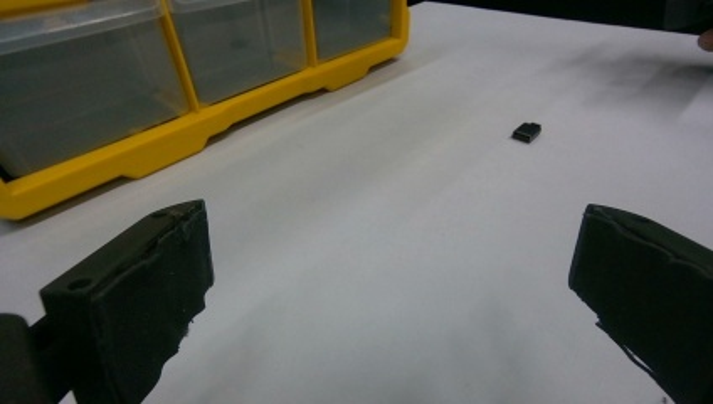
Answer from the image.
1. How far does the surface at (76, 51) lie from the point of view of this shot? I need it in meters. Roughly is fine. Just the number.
0.21
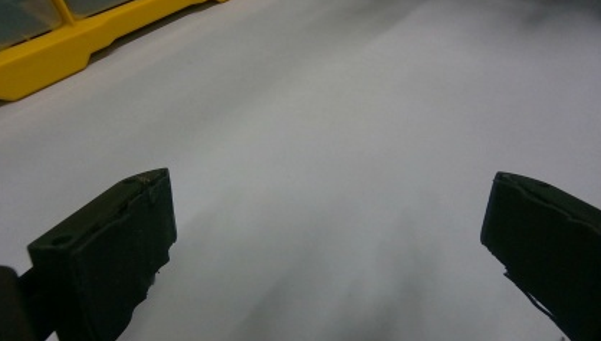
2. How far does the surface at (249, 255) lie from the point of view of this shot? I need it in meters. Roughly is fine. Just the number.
0.14
